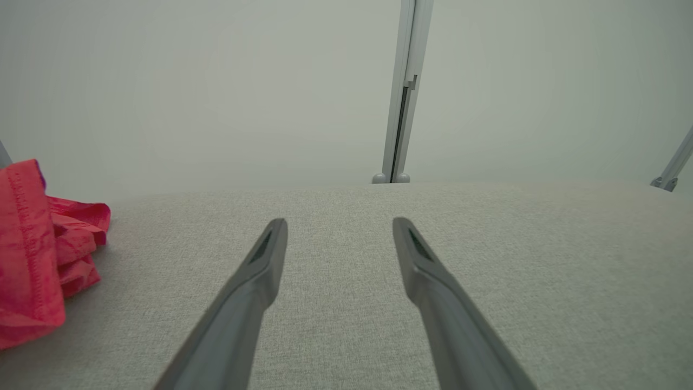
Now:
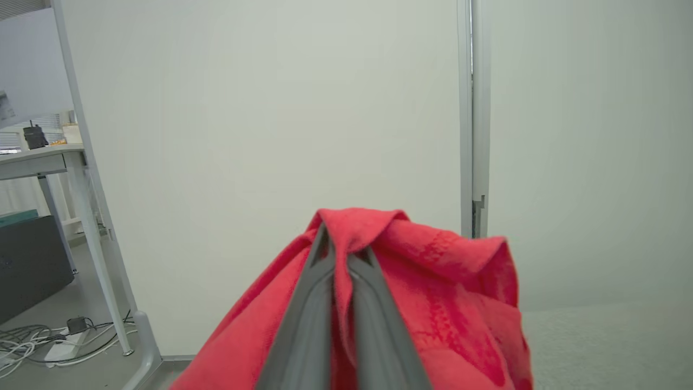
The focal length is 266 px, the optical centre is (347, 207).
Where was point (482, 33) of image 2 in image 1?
out of view
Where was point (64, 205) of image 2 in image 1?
out of view
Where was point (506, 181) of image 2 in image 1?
[443, 60]
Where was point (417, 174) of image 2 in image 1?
[352, 36]
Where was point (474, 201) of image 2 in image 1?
[406, 82]
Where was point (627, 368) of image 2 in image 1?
[499, 216]
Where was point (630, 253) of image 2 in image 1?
[536, 152]
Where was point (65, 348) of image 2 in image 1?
out of view
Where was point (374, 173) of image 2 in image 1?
[303, 26]
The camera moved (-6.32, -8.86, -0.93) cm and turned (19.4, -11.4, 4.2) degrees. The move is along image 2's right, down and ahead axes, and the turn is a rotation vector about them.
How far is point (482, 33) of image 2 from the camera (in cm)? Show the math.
Same point in image 1: out of view, so can't triangulate
Depth ~ 60.2 cm
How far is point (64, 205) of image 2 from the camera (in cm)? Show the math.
Same point in image 1: out of view, so can't triangulate
Depth ~ 221.6 cm
